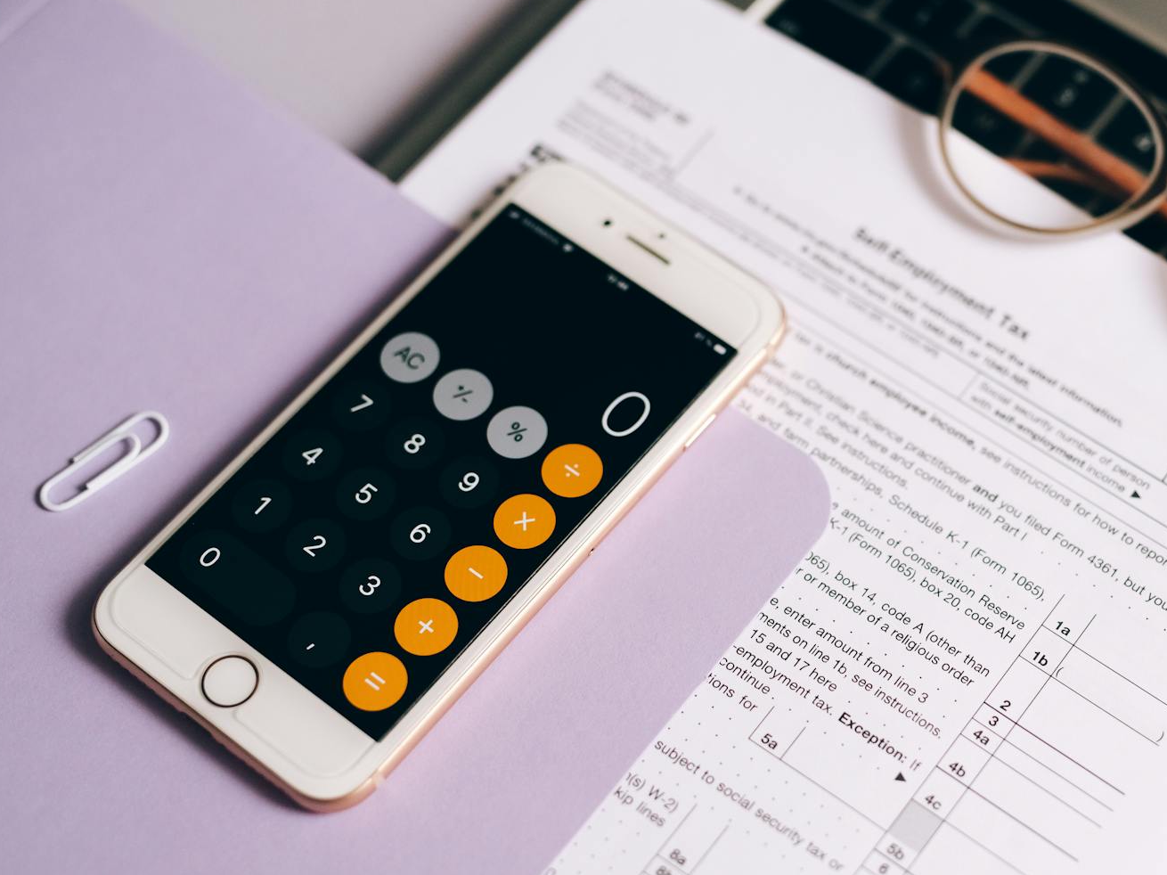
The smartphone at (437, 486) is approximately 71 mm in width.
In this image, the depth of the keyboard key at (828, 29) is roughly 356 mm.
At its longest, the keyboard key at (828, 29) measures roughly 24 mm.
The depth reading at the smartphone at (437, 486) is 297 mm.
